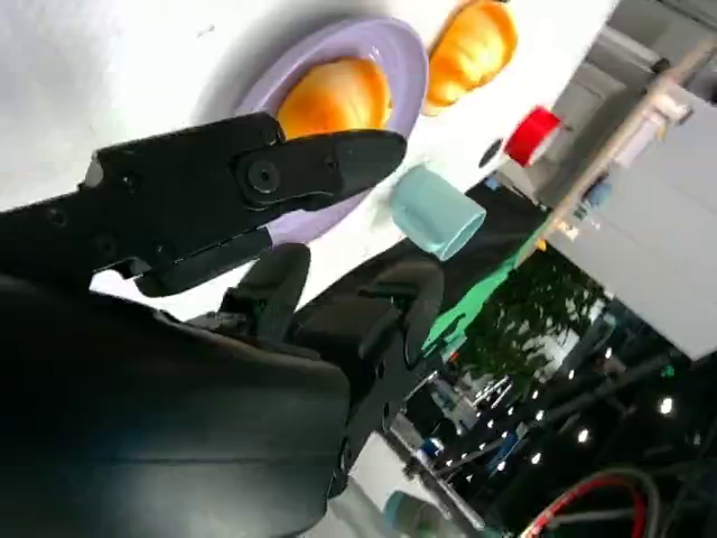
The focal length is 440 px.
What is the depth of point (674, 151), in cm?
202.7
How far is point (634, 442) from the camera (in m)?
3.991
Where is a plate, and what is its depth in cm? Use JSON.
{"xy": [407, 62], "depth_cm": 32.0}
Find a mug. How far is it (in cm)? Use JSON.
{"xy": [436, 212], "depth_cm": 49.4}
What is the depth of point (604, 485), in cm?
379.8
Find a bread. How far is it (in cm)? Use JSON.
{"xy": [333, 98], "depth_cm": 26.0}
